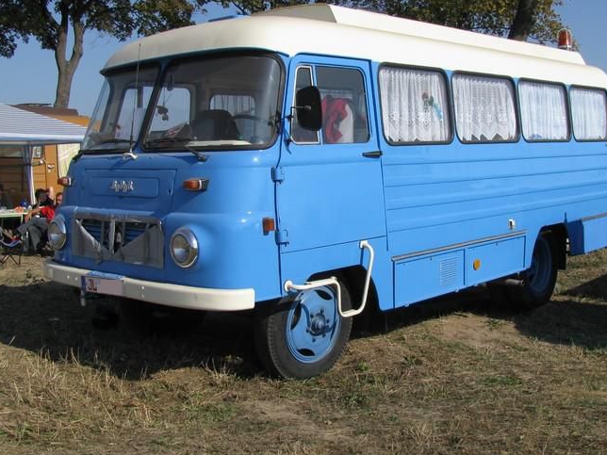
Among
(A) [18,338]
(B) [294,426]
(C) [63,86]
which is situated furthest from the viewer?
(C) [63,86]

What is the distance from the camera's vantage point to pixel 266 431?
4851mm

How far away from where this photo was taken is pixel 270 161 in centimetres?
533

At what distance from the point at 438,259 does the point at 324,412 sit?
84.9 inches

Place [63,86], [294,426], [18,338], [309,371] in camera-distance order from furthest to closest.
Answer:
1. [63,86]
2. [18,338]
3. [309,371]
4. [294,426]

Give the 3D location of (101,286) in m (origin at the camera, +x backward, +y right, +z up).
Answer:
(-5.74, -1.49, -0.44)

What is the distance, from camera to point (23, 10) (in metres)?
23.3

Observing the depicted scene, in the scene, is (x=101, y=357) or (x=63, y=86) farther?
(x=63, y=86)

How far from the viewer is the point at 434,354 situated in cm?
663

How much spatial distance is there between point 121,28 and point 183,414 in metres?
22.6

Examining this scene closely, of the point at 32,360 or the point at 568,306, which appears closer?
the point at 32,360

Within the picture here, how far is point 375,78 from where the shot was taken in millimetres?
6224

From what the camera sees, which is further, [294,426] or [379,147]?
[379,147]

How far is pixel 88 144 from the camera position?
6.45m

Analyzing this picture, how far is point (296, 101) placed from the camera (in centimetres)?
550

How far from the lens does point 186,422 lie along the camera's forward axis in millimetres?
5034

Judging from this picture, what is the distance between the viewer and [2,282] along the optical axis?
10151mm

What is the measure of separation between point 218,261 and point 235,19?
194cm

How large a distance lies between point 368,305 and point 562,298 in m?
3.92

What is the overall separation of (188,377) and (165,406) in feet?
2.05

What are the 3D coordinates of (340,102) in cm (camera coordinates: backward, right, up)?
(-595, 29, 98)

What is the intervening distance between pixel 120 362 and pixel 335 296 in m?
1.86

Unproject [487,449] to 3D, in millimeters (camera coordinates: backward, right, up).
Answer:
(-4394, 1052, -1270)
